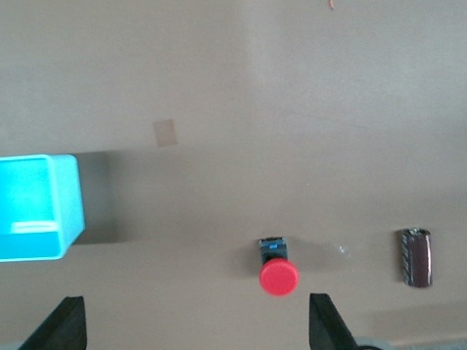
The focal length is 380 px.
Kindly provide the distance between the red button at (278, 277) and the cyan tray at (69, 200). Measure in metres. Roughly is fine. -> 0.24
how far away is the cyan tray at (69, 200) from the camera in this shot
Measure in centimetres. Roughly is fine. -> 41
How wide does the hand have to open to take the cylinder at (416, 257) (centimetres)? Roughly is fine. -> 3
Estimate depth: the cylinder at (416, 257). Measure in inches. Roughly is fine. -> 17
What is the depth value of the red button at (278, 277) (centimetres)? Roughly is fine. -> 38
